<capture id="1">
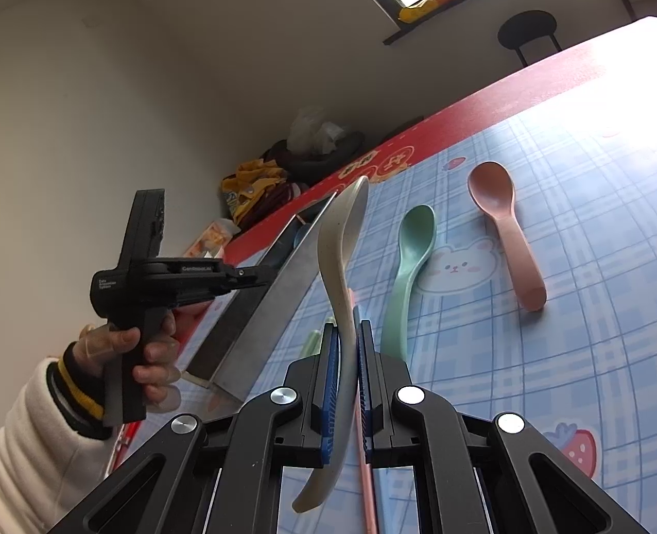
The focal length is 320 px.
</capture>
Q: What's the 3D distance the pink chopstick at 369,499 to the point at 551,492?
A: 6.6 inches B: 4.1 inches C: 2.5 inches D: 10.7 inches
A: B
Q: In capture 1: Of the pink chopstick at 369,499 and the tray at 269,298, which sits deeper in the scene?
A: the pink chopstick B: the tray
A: B
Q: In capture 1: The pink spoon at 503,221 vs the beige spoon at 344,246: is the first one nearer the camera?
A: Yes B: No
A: B
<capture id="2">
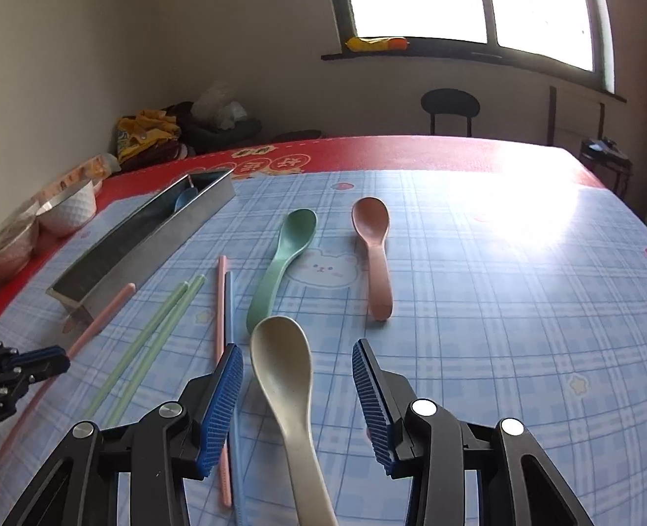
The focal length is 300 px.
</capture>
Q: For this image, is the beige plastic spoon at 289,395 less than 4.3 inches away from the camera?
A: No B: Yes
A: A
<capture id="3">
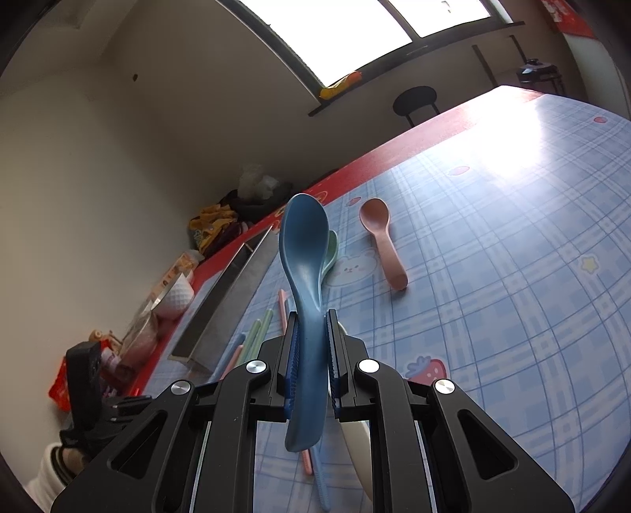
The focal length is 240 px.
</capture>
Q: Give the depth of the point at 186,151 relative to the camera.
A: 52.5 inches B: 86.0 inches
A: A
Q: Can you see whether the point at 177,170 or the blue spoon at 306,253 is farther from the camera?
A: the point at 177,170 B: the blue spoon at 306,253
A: A
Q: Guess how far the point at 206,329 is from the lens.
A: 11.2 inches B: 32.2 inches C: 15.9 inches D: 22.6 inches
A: A
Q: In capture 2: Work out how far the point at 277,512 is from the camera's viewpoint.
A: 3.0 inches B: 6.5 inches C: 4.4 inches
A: C
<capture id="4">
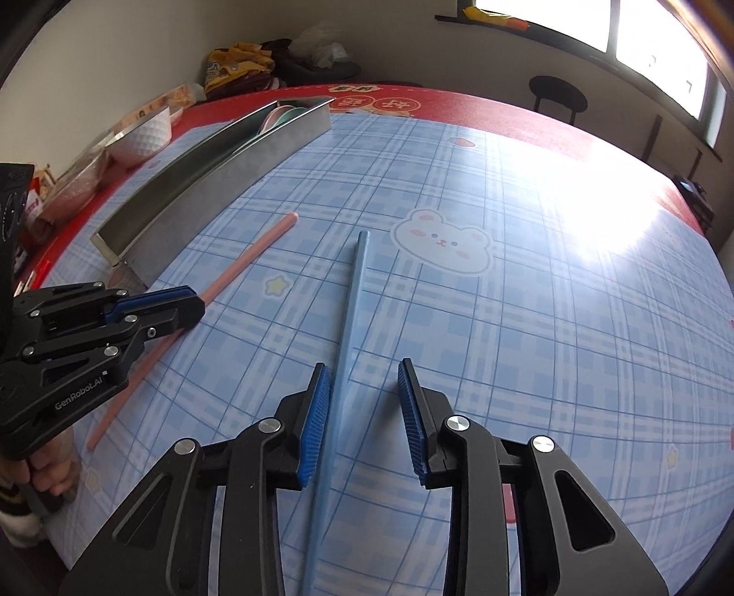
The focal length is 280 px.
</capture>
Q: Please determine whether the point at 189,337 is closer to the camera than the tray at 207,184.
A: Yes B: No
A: A
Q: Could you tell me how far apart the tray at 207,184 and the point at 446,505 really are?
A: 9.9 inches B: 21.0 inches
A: A
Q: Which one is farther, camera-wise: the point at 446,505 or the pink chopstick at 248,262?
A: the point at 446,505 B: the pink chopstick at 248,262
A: B
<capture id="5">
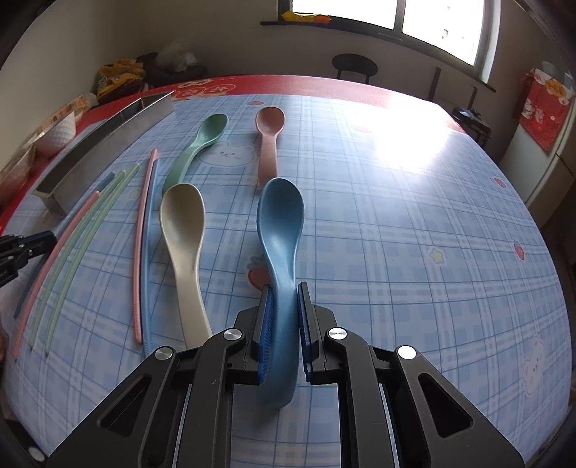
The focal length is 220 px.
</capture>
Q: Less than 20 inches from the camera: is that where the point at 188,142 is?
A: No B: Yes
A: B
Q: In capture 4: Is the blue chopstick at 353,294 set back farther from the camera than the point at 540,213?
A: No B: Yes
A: A
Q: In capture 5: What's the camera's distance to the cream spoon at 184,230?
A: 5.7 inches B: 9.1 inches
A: A
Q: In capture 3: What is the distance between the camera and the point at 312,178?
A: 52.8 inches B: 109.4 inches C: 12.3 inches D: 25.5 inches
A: A
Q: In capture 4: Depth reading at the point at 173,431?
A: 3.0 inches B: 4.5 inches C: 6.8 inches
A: B
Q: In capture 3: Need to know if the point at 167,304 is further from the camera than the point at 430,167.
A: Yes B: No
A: A
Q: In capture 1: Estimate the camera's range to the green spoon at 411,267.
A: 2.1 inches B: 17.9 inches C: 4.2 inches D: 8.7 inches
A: D
